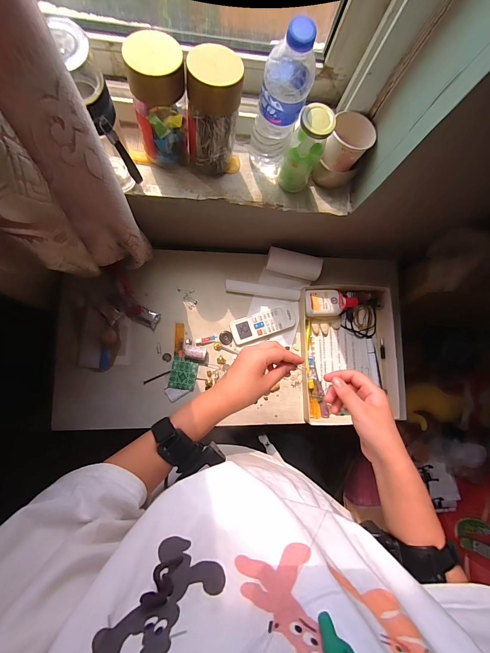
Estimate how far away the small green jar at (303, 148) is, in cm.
46.1
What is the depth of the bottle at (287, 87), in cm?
42.1
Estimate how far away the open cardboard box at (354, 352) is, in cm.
69.1
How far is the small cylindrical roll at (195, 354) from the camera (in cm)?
64.9
